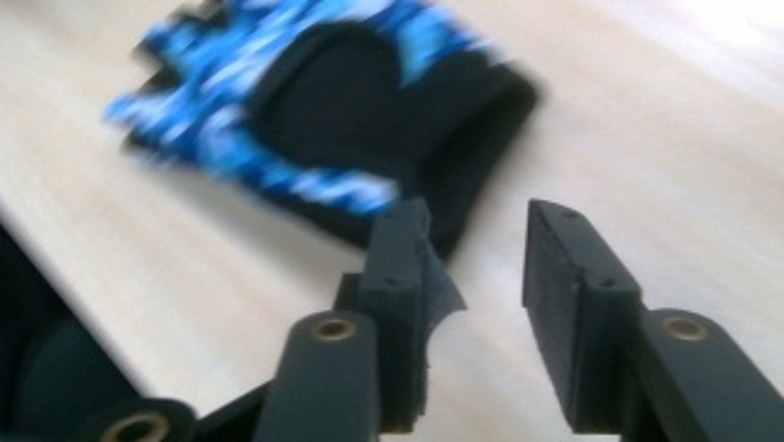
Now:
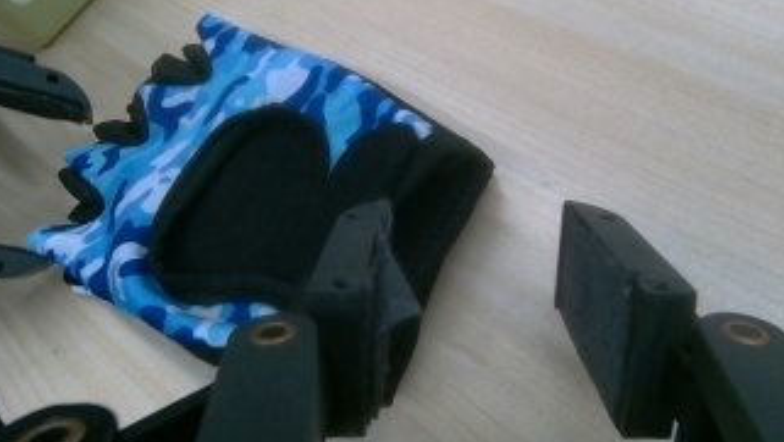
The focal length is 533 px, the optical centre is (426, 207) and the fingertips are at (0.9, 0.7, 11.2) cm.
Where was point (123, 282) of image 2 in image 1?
[219, 142]
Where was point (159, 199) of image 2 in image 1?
[246, 79]
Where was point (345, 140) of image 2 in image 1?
[415, 63]
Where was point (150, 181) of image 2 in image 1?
[236, 67]
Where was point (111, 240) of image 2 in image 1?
[198, 110]
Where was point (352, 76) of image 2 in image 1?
[429, 10]
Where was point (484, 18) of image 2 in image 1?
out of view
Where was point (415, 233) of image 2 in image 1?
[465, 151]
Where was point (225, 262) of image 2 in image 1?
[318, 137]
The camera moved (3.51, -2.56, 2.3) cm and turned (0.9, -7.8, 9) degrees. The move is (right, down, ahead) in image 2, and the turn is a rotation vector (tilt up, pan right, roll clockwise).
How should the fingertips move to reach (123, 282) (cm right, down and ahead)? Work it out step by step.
In image 1: (219, 142)
Lens distortion: small
With the camera's turn undone = (219, 142) rotated by (-0.9, 7.8, -9) degrees = (292, 179)
Disparity in x = 292 - 123 = 169 px
Pixels from centre = 292 - 426 = -134 px
Depth = (focal length * move right - pixels from centre * move ahead) / disparity = (533 * 3.51 - (-134) * 2.3) / 169 = (1870.83 - (-308.2)) / 169 = 2179.03 / 169 = 12.9 cm
Right of the camera = (x - centre x) * depth / focal length = (123 - 426) * 12.9 / 533 = -7.3 cm
Down from the camera = (y - centre y) * depth / focal length = (282 - 207) * 12.9 / 533 = 1.8 cm
From the fingertips = (right, down, depth) - fingertips = (-7.3, 1.8, 12.9) - (0.9, 0.7, 11.2) = (-8.2, 1.1, 1.7) cm
Would the fingertips close on that exact spot? no
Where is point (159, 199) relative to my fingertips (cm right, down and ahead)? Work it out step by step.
In image 1: (246, 79)
Lens distortion: small
With the camera's turn undone = (246, 79) rotated by (-0.9, 7.8, -9) degrees = (308, 115)
Disparity in x = 308 - 159 = 149 px
Pixels from centre = 308 - 426 = -118 px
Depth = (focal length * move right - pixels from centre * move ahead) / disparity = (533 * 3.51 - (-118) * 2.3) / 149 = (1870.83 - (-271.4)) / 149 = 2142.23 / 149 = 14.4 cm
Right of the camera = (x - centre x) * depth / focal length = (159 - 426) * 14.4 / 533 = -7.2 cm
Down from the camera = (y - centre y) * depth / focal length = (199 - 207) * 14.4 / 533 = -0.2 cm
From the fingertips = (right, down, depth) - fingertips = (-7.2, -0.2, 14.4) - (0.9, 0.7, 11.2) = (-8.1, -0.9, 3.2) cm
Would the fingertips close on that exact spot? no
